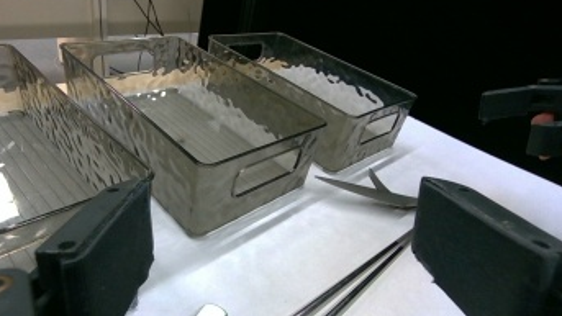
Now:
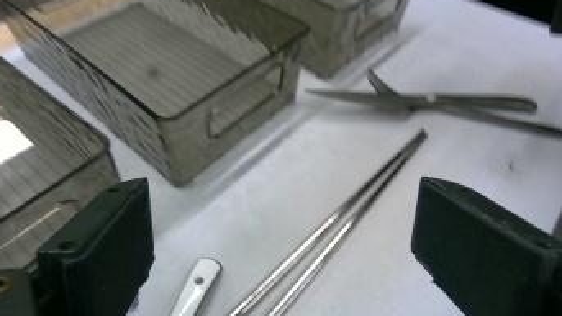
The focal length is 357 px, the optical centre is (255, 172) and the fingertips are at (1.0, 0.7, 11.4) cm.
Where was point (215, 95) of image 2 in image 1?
[246, 156]
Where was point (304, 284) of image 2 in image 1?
out of view
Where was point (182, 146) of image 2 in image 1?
[208, 197]
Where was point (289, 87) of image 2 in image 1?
[301, 171]
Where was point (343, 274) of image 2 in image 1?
out of view
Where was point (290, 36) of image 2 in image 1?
[310, 128]
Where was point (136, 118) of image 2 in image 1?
[172, 165]
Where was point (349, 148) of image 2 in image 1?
[351, 231]
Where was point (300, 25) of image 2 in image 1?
[319, 120]
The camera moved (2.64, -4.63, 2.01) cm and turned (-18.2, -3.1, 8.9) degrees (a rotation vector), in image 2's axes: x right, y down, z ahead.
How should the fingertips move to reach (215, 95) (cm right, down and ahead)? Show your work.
Same point in image 1: (246, 156)
Lens distortion: small
With the camera's turn undone = (246, 156) rotated by (18.2, 3.1, -8.9) degrees = (254, 37)
Shift in y = 37 − 95 = -58 px
Pixels from centre = 37 − 172 = -135 px
Depth = (focal length × move down − pixels from centre × move ahead) ÷ shift = (357 × (-4.63) − (-135) × 2.01) ÷ (-58) = (-1652.91 − (-271.35)) ÷ (-58) = -1381.56 ÷ (-58) = 23.8 cm
Right of the camera = (x − centre x) × depth ÷ focal length = (215 − 255) × 23.8 ÷ 357 = -2.7 cm
Down from the camera = (y − centre y) × depth ÷ focal length = (95 − 172) × 23.8 ÷ 357 = -5.1 cm
From the fingertips = (right, down, depth) − fingertips = (-2.7, -5.1, 23.8) − (1.0, 0.7, 11.4) = (-3.7, -5.8, 12.4) cm
Is that point where the fingertips would close? no
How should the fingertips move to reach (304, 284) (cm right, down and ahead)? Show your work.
Same point in image 1: out of view, so can't triangulate
Depth ≈ 23.9 cm
Right of the camera = (x − centre x) × depth ÷ focal length = (304 − 255) × 23.9 ÷ 357 = 3.3 cm
Down from the camera = (y − centre y) × depth ÷ focal length = (284 − 172) × 23.9 ÷ 357 = 7.5 cm
From the fingertips = (right, down, depth) − fingertips = (3.3, 7.5, 23.9) − (1.0, 0.7, 11.4) = (2.3, 6.8, 12.5) cm
Is that point where the fingertips would close? no
